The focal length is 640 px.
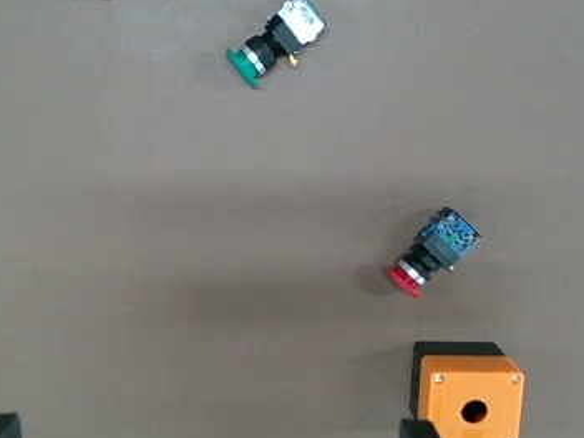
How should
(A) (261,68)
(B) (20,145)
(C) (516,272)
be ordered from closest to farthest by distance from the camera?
(A) (261,68) → (B) (20,145) → (C) (516,272)

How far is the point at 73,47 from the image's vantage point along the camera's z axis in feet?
1.72

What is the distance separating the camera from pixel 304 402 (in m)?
0.60

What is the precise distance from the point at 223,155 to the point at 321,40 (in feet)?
0.41

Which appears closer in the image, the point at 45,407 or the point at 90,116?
the point at 90,116

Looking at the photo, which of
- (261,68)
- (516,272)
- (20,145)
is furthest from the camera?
(516,272)

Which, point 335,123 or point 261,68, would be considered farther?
point 335,123

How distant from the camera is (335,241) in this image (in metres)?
0.57

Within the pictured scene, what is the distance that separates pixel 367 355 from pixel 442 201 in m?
0.16

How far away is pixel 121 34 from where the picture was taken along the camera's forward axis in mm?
522

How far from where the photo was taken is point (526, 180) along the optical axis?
0.56 m

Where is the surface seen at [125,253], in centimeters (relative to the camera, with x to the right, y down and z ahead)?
(-14.8, 3.0, 56.5)

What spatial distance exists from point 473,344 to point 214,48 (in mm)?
350

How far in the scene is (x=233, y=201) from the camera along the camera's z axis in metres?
0.56

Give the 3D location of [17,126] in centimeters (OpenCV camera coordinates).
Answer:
(-23.6, -7.9, 53.6)

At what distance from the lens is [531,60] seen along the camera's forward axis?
54.1cm

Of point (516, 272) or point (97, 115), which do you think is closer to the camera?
point (97, 115)

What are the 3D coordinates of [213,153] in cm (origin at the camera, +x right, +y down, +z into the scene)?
(-6.8, -5.6, 54.8)

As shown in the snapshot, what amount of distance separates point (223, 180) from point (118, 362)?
0.20 m

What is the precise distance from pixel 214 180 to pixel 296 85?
0.11 metres

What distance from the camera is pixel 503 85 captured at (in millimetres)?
544

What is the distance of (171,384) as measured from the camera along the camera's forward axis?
1.951 feet

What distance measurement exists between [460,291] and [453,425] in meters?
0.12
